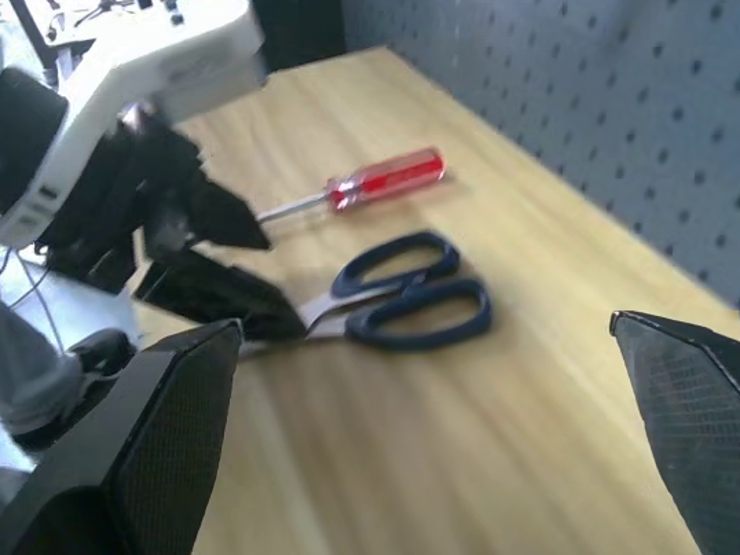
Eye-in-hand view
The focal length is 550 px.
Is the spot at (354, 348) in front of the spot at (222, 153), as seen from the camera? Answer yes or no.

yes

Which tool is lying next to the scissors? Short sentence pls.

A screwdriver with a red handle is lying next to the scissors.

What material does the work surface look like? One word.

Wood

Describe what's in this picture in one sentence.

A black and white robot gripper is over a pair of scissors with dark blue handles, with a red-handled screwdriver nearby on a table beside a grey perforated panel.

